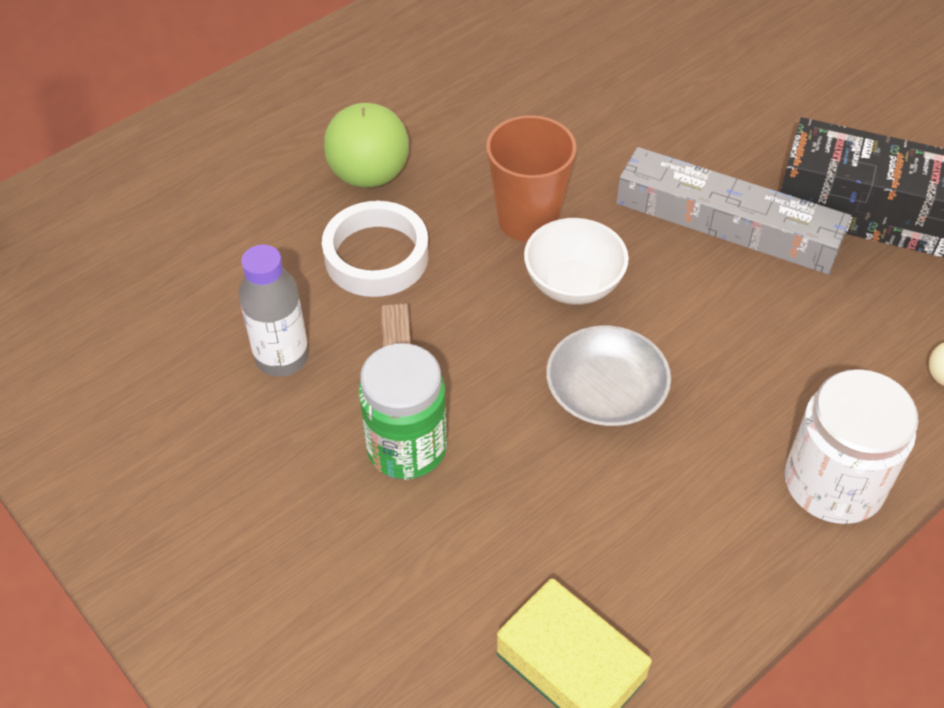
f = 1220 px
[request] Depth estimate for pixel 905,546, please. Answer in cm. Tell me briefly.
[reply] The camera is 197.1 centimetres from pixel 905,546.
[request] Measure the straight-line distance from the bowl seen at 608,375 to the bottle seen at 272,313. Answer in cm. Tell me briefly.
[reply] I'd say 28.5 centimetres.
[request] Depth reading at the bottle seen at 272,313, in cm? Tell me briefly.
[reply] 96.7 centimetres or so.
